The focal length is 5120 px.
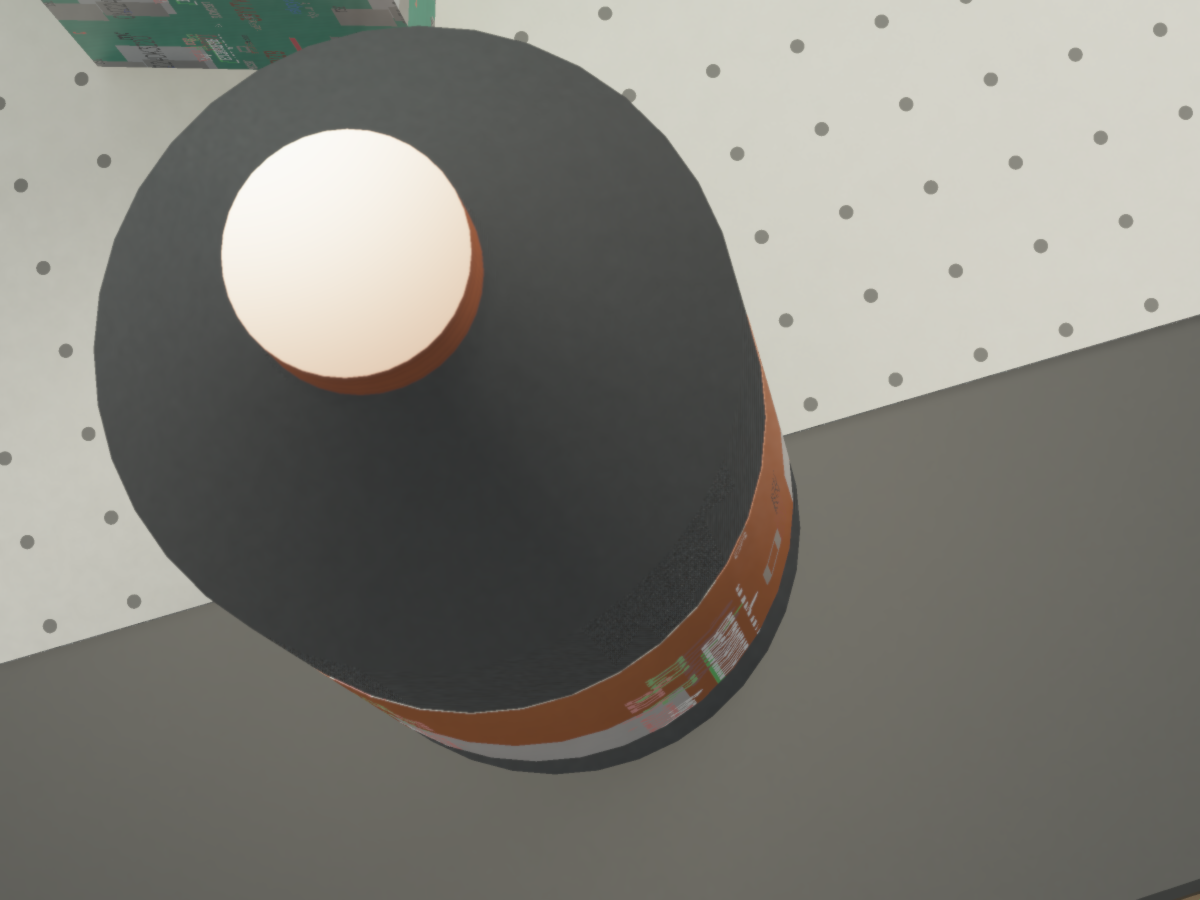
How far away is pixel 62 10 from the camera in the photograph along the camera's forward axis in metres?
0.886

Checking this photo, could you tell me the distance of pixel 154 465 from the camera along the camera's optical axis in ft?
2.228

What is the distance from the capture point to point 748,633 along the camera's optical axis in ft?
2.821

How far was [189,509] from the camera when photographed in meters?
0.676

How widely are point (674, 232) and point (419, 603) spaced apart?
60 millimetres

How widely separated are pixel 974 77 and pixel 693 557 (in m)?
0.231

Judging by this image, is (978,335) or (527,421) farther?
(978,335)

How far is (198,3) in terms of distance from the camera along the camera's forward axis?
34.50 inches

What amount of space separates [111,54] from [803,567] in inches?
6.11

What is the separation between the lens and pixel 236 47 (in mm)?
914

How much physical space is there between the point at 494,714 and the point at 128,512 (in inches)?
6.94

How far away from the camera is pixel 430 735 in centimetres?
85.5

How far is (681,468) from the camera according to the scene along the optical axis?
0.678m

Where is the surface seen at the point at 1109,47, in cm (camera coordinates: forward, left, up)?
(92.4, -9.2, 7.3)

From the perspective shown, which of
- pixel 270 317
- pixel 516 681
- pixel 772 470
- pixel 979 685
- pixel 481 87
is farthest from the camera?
pixel 979 685

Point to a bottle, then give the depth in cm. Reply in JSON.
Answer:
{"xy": [454, 396], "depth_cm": 63.8}

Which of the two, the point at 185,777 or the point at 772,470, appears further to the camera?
the point at 185,777

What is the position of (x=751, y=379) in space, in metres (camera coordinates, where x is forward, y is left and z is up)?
(0.715, -0.021, 0.010)
